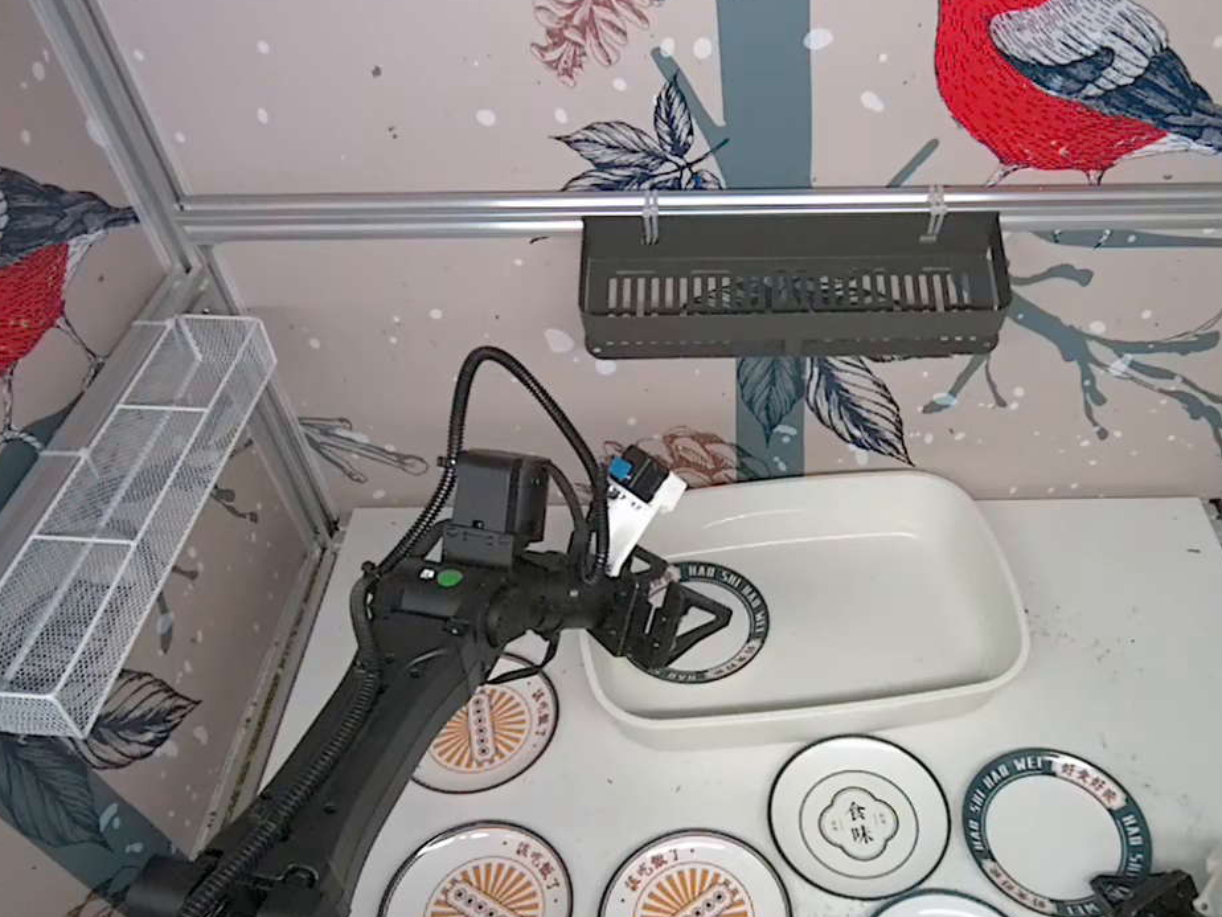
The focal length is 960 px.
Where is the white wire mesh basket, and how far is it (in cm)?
(40, 656), 71.2 cm
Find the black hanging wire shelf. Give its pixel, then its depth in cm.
(698, 286), 95.7 cm
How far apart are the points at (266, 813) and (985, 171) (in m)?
0.860
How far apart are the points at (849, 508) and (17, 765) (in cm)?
86.2
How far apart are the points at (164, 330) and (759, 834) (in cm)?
74.3
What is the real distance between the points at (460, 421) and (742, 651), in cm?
50.7
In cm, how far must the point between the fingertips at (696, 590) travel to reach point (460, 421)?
24.7
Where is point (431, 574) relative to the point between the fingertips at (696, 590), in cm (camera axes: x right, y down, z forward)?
-15.9, -0.9, -20.1
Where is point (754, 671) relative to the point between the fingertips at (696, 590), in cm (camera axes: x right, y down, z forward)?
5.5, 8.8, 25.7
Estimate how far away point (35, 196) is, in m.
0.791
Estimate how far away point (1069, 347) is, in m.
1.101
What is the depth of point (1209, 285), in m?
1.038
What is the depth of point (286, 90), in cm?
89.3
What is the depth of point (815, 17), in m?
0.848
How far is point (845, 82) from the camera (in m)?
0.891
